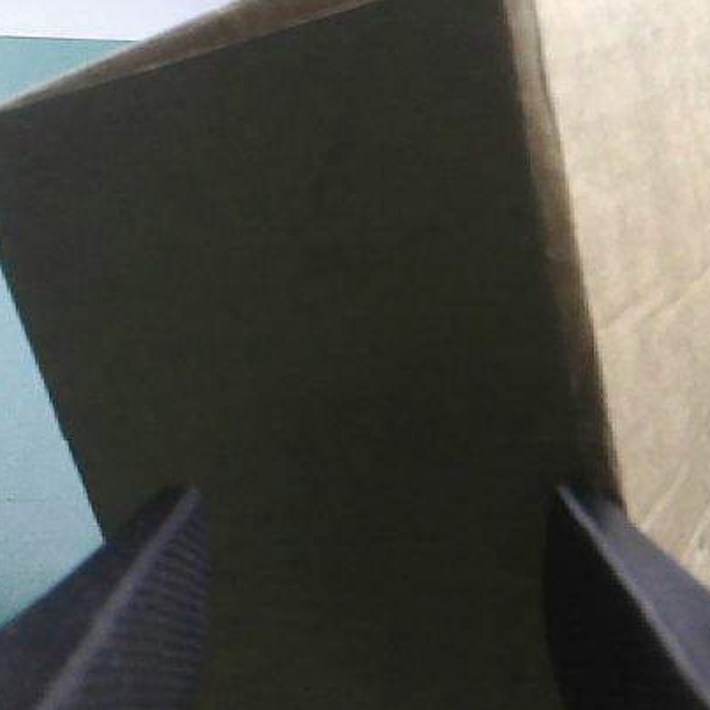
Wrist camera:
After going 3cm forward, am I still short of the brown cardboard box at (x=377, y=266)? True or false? False
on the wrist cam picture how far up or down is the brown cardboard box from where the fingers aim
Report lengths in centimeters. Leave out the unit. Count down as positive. -3.5
